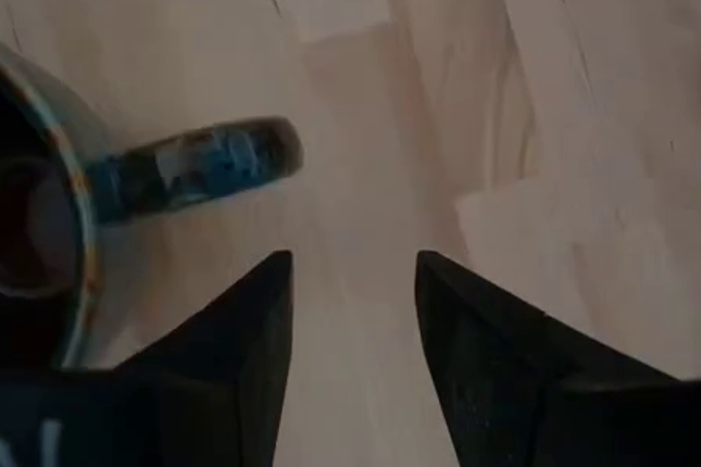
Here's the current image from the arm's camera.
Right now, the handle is 42 millimetres from the gripper tips.
